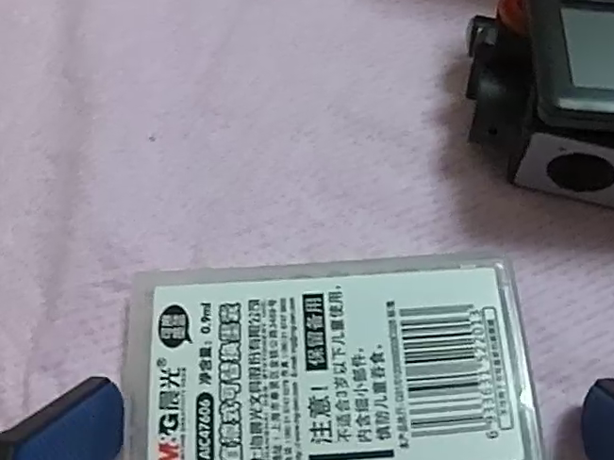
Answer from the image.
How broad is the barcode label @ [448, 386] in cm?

approximately 1.8 centimeters

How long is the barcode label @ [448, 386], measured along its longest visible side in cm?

approximately 2.8 centimeters

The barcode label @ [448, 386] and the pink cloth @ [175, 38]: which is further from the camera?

the pink cloth

